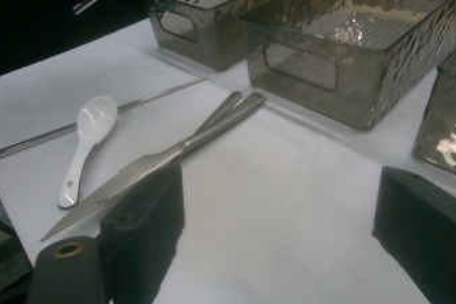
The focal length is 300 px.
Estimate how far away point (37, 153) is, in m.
0.298
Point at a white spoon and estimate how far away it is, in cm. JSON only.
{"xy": [97, 115], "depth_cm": 31.3}
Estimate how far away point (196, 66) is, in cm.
39.3
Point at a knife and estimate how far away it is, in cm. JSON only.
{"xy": [108, 194], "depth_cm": 22.4}
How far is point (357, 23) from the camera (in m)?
0.430
